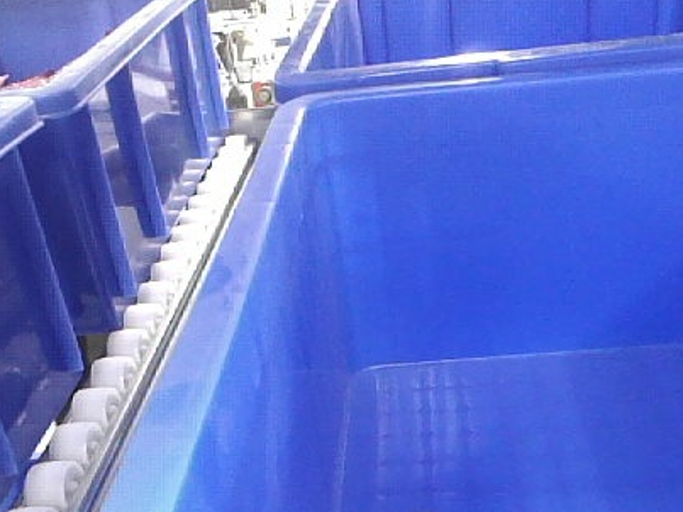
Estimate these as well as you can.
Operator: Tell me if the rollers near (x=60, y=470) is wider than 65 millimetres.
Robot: no
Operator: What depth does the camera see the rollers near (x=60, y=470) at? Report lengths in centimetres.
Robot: 44.5 centimetres
